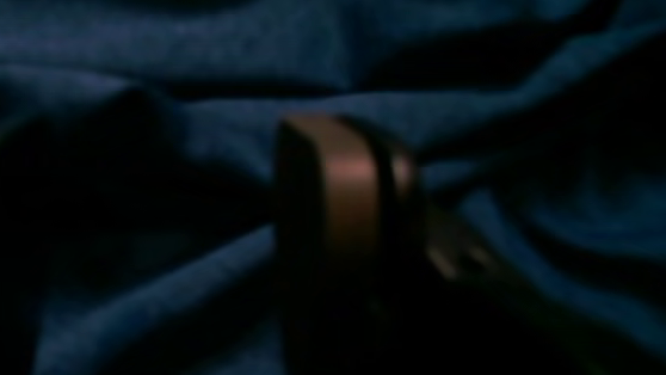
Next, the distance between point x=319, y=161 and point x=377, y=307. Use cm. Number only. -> 2.0
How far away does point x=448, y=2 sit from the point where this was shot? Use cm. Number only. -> 17.3
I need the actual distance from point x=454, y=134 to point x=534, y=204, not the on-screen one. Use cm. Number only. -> 2.4
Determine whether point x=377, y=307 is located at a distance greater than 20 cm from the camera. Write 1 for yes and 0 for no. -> 0
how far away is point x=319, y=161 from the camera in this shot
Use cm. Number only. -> 8.5
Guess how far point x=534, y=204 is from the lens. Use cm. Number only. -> 15.7
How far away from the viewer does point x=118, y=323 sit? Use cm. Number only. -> 12.5
